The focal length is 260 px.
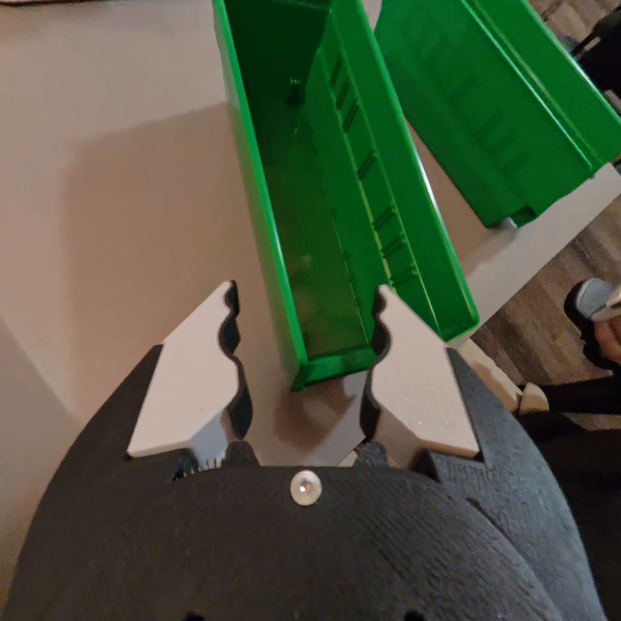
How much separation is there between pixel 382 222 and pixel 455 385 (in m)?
0.146

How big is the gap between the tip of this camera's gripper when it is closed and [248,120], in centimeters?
9.4

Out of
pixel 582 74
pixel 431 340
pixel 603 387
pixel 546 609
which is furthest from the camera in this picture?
pixel 603 387

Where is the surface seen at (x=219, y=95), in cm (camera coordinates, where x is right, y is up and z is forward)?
(-9.0, 21.3, 25.7)

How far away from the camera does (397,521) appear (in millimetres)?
46

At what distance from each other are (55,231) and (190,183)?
0.103m

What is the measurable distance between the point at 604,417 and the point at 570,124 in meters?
1.644

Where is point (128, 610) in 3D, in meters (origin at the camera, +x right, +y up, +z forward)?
(-0.026, -0.043, 0.037)

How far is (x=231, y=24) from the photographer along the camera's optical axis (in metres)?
0.206

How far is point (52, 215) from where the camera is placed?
0.621 ft

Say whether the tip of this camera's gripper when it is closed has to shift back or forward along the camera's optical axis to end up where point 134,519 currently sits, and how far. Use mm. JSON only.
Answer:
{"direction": "back", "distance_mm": 107}

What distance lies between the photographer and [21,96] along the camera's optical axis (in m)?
0.205

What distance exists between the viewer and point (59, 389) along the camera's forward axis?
164 millimetres

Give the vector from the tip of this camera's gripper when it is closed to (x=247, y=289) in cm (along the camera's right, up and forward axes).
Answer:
(-5.2, 0.3, 6.2)

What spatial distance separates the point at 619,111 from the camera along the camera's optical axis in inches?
73.71

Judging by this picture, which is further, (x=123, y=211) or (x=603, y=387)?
(x=603, y=387)

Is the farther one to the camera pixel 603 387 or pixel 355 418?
pixel 603 387

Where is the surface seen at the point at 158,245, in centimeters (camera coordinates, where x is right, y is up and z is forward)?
(-11.9, 5.1, 20.5)

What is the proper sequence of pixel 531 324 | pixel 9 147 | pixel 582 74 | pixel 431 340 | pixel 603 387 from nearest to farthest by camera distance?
1. pixel 431 340
2. pixel 9 147
3. pixel 582 74
4. pixel 603 387
5. pixel 531 324

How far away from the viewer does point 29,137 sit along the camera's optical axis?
199 mm

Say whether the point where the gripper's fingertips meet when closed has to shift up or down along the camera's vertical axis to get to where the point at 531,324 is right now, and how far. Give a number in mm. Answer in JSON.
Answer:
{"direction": "down", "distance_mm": 83}

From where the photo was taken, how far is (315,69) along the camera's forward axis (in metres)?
0.241

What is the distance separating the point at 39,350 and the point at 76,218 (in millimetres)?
98

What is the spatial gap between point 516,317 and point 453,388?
5.116ft

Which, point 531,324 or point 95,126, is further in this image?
point 531,324

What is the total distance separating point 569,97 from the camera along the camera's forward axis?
0.272 m

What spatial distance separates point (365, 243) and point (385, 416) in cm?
16.8
